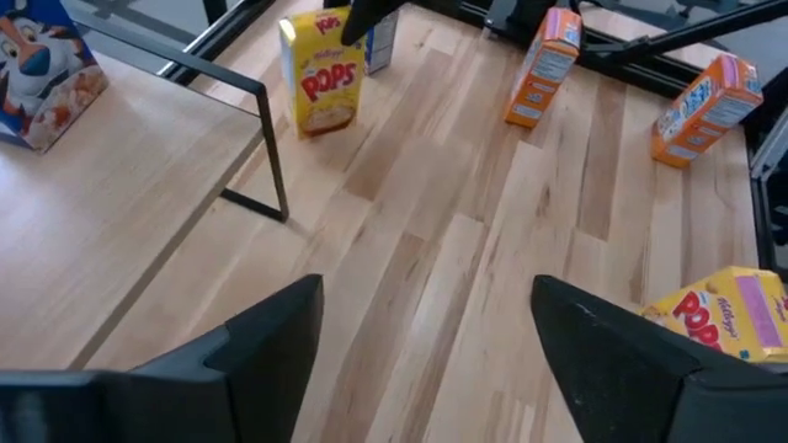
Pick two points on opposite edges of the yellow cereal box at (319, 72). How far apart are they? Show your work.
Physical size ≈ 7.9 cm
Opposite edges: (286, 79), (363, 64)
Size in pixels = √((363 - 286)² + (79 - 64)²) = 78 px
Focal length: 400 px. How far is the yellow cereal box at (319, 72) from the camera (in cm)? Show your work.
Depth = focal length · physical size / size in pixels = 400 · 7.9 / 78 = 40.5 cm
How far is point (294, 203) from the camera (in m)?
0.433
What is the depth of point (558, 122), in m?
0.551
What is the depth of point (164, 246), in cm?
23.7
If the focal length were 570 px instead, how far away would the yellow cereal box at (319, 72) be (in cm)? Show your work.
Depth = focal length · physical size / size in pixels = 570 · 7.9 / 78 = 57.7 cm
